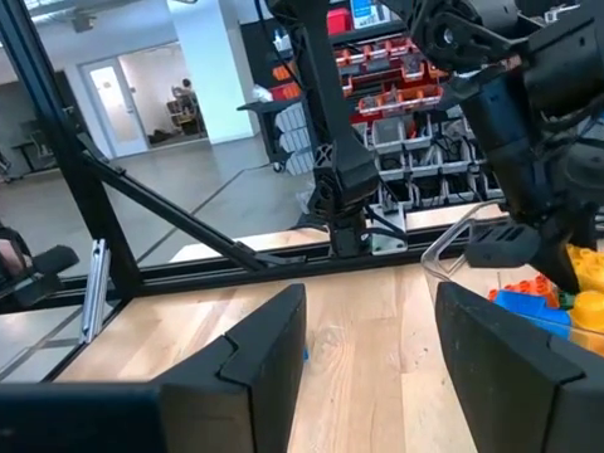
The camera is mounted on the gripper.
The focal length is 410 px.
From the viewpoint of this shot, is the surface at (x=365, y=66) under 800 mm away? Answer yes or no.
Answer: no
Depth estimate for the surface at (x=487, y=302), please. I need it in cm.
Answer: It's roughly 8.7 cm from the lens.
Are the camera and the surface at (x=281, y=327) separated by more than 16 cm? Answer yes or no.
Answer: no
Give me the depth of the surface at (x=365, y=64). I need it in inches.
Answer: Around 78.5 in.
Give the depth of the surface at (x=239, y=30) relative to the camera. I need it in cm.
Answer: Estimated at 458.5 cm.
